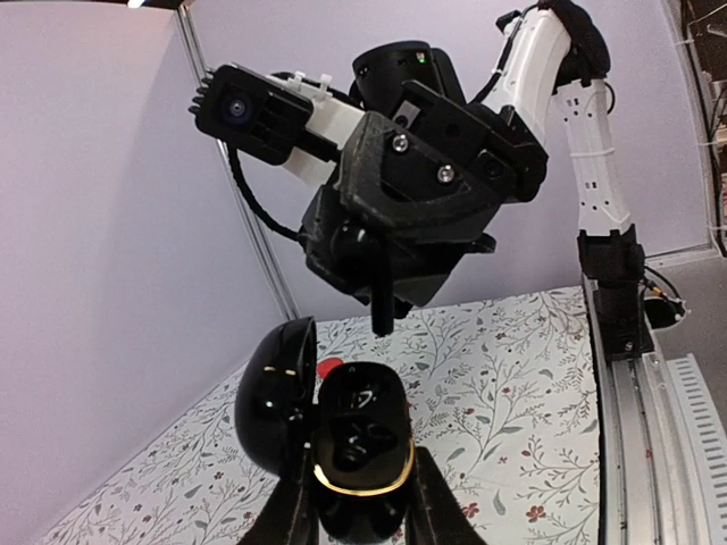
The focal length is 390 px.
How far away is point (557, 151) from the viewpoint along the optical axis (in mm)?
619

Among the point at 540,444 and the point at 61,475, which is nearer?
the point at 540,444

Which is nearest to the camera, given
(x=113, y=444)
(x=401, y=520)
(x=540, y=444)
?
(x=401, y=520)

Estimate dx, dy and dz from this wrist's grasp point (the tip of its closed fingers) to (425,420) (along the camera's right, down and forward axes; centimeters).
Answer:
(8.2, 14.2, 36.5)

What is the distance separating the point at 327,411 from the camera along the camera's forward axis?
0.087 meters

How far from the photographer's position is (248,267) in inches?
37.52

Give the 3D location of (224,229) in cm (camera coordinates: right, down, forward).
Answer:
(-33.1, -9.1, 90.4)

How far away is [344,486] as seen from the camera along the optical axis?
67 mm

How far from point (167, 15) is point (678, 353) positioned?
128.0 cm

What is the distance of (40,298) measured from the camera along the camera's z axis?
0.507m

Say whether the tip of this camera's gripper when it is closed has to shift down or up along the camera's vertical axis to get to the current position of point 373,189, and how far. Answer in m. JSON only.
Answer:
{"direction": "up", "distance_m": 0.073}

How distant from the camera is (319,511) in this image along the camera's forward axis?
0.222 ft

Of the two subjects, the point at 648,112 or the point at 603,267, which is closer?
the point at 603,267

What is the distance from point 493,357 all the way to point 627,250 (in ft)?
0.807

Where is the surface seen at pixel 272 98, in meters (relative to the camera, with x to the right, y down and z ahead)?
(-0.039, -0.075, 0.158)

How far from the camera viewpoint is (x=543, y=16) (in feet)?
1.007

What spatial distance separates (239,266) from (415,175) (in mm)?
846

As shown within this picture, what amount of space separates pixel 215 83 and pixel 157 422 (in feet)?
2.343

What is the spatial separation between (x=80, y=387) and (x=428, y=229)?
2.310 feet

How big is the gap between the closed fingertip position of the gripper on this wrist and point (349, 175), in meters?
0.079

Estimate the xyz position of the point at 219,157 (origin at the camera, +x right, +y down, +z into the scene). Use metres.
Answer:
(-0.360, -0.283, 0.925)

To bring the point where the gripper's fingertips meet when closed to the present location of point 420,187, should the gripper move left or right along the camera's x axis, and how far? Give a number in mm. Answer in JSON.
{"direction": "right", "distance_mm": 23}

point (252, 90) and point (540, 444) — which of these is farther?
point (540, 444)

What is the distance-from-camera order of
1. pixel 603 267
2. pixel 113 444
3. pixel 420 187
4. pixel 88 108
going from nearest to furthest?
pixel 420 187, pixel 603 267, pixel 113 444, pixel 88 108

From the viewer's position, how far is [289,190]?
2.975ft

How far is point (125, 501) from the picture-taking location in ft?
1.453

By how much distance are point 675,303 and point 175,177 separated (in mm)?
991
